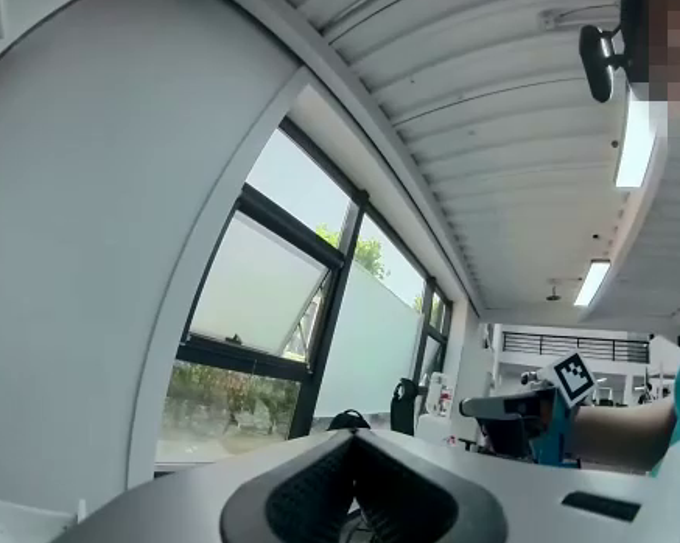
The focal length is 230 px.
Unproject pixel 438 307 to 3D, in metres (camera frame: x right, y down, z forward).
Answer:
(1.531, 0.526, 3.459)

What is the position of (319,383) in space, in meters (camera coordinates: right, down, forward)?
(-0.144, 0.748, 1.455)

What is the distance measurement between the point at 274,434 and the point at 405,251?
220.2cm

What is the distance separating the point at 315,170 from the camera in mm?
1748

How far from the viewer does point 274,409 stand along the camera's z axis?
1.315m

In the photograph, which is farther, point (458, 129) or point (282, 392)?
point (458, 129)

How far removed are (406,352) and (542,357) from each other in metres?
6.207

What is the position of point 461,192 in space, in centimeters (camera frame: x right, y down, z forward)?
(111.5, -77.9, 206.0)

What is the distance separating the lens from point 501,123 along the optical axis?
1.349 m

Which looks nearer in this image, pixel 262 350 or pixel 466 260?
pixel 262 350

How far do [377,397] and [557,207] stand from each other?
2547 millimetres

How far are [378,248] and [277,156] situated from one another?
1.227m

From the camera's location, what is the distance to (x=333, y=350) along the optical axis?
5.626 feet

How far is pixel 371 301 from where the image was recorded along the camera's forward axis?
2106 millimetres

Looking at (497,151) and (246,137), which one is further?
(497,151)

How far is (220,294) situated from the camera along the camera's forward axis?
1.284 metres

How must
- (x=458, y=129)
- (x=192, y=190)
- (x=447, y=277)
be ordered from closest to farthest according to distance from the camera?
1. (x=192, y=190)
2. (x=458, y=129)
3. (x=447, y=277)

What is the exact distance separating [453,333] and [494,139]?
2.910 meters

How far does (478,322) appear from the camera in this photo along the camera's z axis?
4.300m

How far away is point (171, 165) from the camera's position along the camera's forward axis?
29.15 inches

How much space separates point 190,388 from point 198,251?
2.381 ft

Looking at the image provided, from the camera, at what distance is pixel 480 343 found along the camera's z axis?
4419mm

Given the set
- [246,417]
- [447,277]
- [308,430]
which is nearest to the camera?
[246,417]
